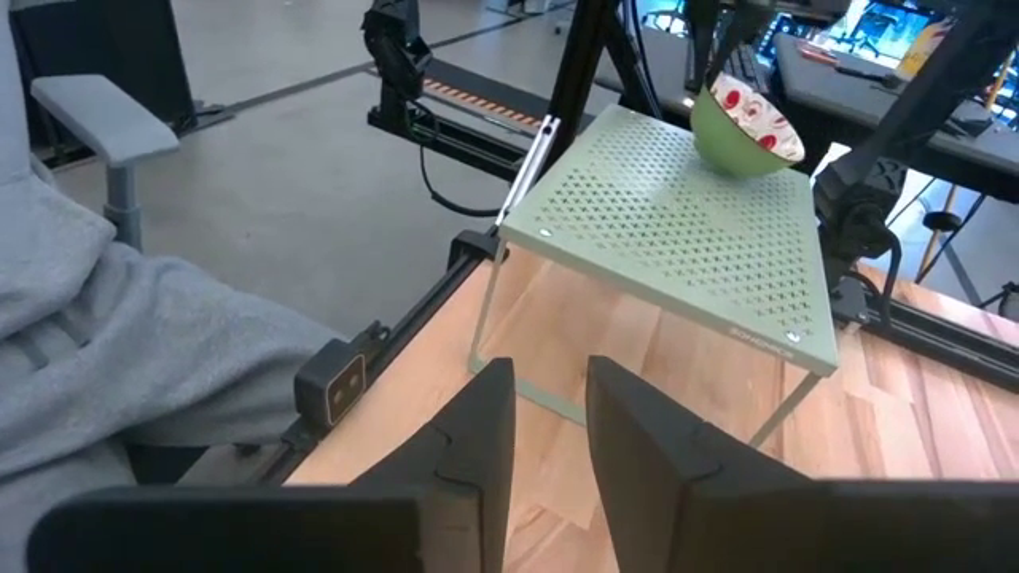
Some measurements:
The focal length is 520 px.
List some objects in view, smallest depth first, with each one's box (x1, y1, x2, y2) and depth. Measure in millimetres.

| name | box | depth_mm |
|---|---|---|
| gray office chair | [30, 75, 178, 250] | 728 |
| black desk | [772, 35, 1019, 202] | 887 |

